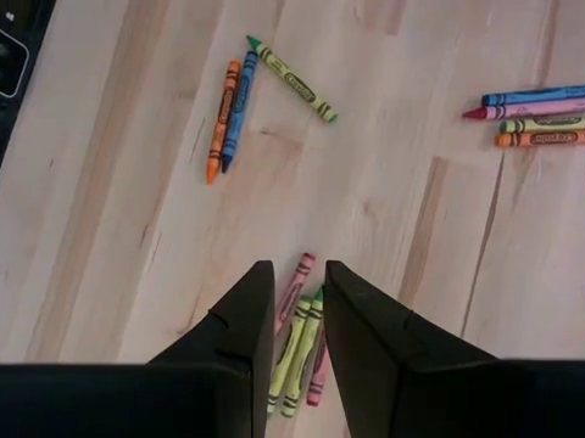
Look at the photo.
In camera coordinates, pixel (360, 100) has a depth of 28.3 centimeters.
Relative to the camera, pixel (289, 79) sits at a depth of 28.3 centimeters.
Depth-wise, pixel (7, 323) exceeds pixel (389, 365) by 21.8 centimeters.
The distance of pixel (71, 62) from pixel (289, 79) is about 17.6 centimeters.
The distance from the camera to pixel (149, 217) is 28.5 centimeters.
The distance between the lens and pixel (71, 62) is 30.2 centimeters.
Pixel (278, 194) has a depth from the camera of 28.1 centimeters.
